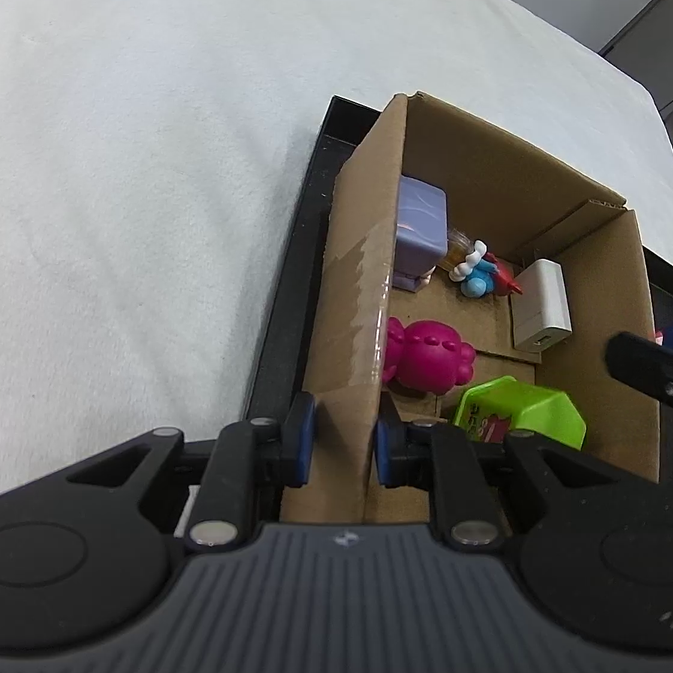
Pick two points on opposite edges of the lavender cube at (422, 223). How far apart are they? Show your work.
Actual size ≈ 5.7 cm
Endpoints: (418, 289), (426, 183)
Size in pixels = √((426 - 418)² + (289 - 183)²) = 106 px
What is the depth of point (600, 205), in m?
0.22
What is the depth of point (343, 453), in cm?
13.8
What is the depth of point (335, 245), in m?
0.20
